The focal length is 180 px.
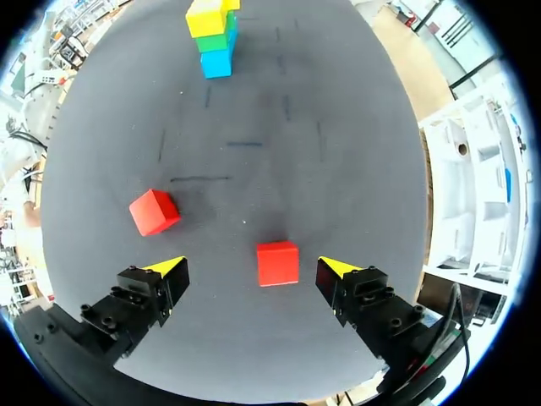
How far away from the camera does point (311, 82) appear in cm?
17.0

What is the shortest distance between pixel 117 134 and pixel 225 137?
5.68 inches

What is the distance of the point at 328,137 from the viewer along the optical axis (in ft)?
0.543

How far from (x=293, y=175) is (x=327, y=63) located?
0.168m

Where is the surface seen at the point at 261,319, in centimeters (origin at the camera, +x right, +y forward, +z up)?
(0.3, 15.3, -12.6)

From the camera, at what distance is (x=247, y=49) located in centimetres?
17.1

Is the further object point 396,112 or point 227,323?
point 396,112

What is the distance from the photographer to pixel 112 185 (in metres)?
0.155

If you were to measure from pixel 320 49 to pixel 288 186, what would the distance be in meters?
0.207

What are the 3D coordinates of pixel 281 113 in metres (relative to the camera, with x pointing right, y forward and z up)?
(0.022, 0.166, 0.084)

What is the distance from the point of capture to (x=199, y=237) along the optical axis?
0.156 m

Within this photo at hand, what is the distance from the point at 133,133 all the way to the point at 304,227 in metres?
0.212

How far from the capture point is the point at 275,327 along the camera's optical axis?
15.2 centimetres

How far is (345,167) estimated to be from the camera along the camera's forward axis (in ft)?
0.538

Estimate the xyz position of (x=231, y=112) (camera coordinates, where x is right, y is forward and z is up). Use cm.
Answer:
(-2.8, 16.4, 8.5)

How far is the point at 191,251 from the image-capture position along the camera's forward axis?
15.5 centimetres

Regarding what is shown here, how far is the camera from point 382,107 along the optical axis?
171 millimetres

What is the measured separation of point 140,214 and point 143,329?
0.103 m

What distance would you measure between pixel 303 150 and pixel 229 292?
154 millimetres
